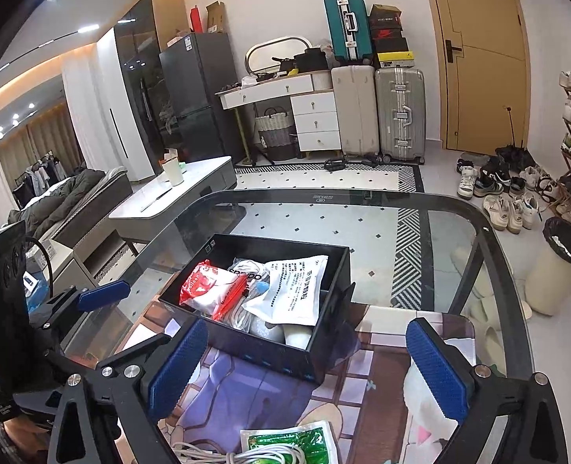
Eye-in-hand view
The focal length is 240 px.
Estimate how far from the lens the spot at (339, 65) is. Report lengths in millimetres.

Approx. 1417 millimetres

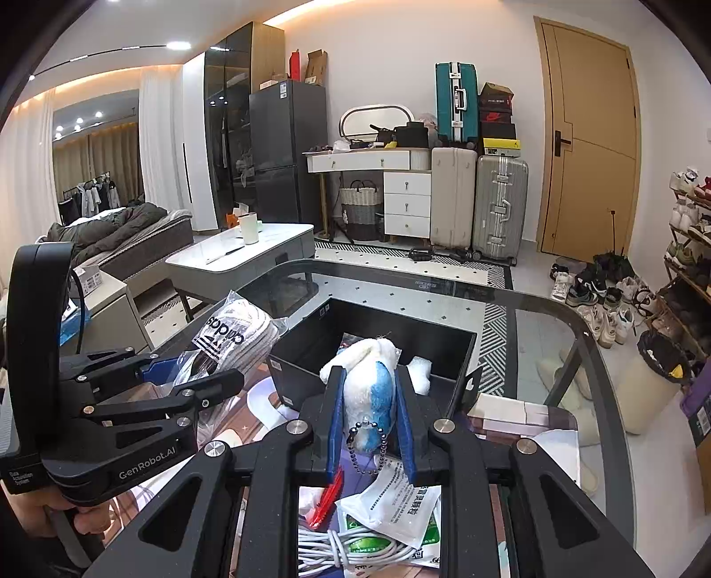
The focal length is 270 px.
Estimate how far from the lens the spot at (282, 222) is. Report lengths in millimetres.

Approx. 2255 millimetres

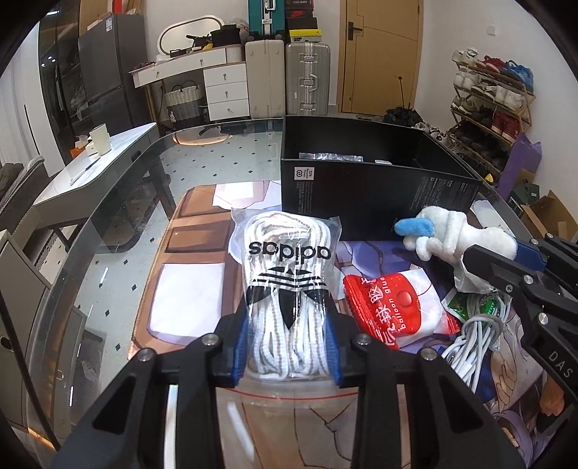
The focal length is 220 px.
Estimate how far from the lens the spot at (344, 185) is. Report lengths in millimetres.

Approx. 145 millimetres

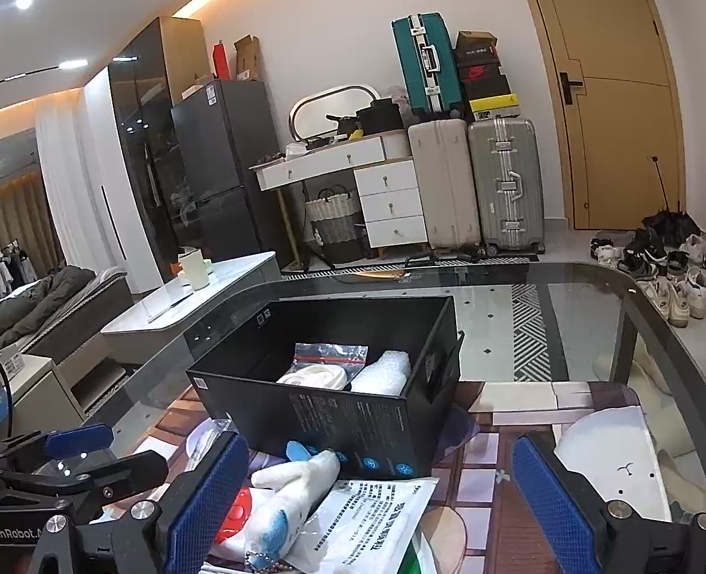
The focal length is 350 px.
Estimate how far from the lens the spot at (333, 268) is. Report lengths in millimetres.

Approx. 2192 millimetres

